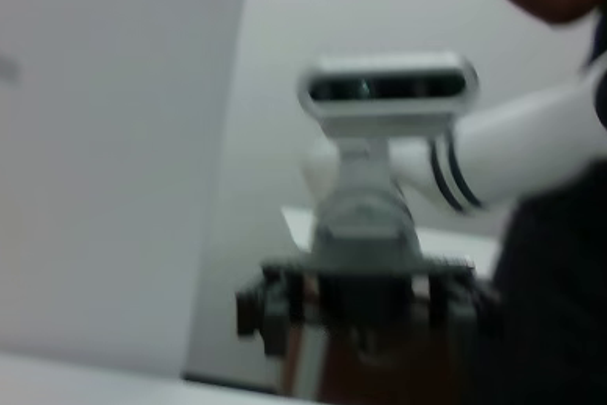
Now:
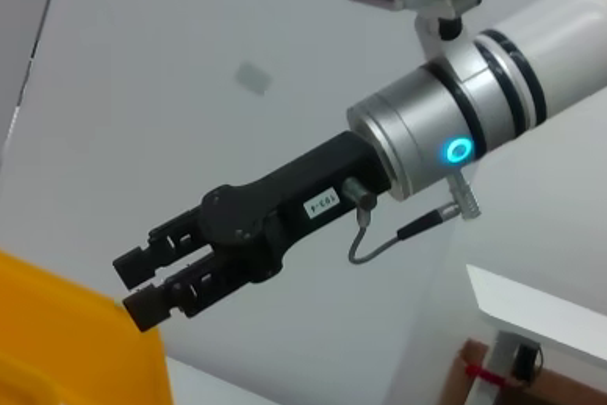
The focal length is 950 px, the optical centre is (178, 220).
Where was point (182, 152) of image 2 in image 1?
out of view
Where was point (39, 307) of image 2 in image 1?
out of view
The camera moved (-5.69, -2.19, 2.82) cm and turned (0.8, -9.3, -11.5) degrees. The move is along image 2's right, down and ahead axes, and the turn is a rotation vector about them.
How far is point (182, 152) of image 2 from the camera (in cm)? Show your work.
In image 1: out of view, so can't triangulate
Depth ≈ 85.3 cm
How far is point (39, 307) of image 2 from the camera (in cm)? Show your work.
In image 1: out of view, so can't triangulate
Depth ≈ 56.0 cm
